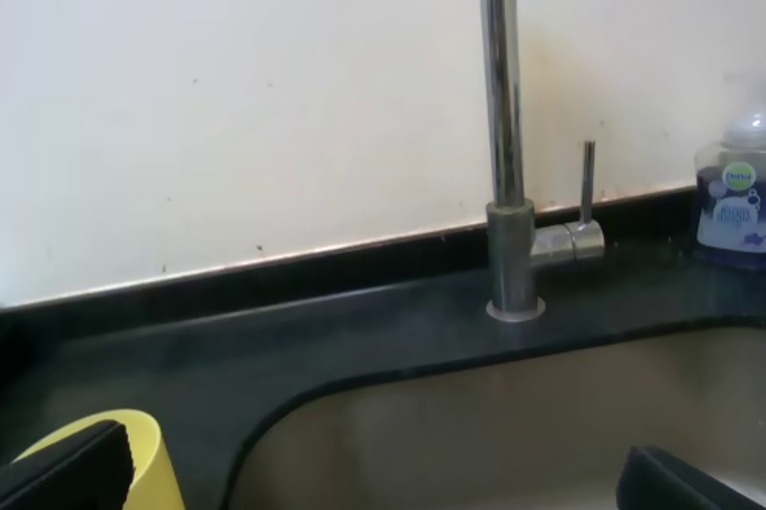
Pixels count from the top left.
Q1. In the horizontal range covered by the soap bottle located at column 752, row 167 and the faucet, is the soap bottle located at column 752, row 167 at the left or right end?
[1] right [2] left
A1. 1

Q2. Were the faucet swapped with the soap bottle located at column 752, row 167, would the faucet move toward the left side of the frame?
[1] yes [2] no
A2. 2

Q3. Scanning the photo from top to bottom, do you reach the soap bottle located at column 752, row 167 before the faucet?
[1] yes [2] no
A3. 1

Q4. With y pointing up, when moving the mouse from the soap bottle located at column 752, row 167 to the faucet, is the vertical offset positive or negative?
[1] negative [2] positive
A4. 1

